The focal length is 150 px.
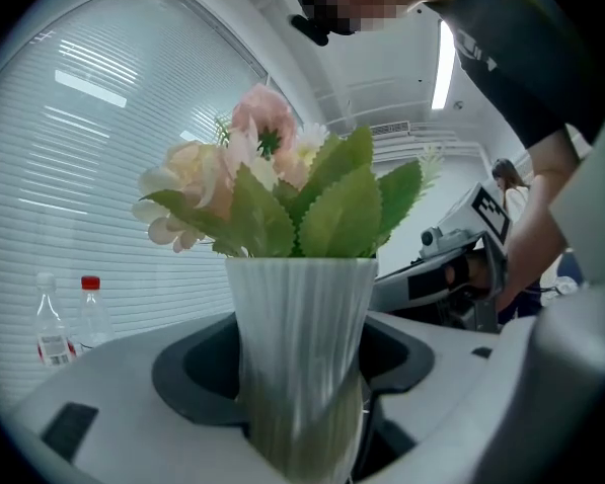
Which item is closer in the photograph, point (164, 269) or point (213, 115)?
point (164, 269)

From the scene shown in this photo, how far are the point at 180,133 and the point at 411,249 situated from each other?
280.8 cm

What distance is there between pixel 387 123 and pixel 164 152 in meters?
3.43

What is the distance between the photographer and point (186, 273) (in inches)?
16.91

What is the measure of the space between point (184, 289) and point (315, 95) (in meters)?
3.02

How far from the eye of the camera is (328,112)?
7.119 ft

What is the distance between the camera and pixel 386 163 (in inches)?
95.61

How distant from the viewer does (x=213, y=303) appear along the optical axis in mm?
506

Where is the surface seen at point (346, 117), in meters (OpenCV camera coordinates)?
(0.802, -2.229, 2.238)

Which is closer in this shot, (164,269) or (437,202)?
(164,269)

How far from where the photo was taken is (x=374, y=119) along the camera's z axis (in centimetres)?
222.5

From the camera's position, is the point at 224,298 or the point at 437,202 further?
the point at 437,202

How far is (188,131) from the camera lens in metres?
0.42

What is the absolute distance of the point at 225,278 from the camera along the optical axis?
22.53 inches

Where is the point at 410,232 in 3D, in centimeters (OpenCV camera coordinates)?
(178.2, -14.8, 222.5)

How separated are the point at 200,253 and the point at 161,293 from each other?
0.609 ft

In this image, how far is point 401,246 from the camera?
7.267 feet
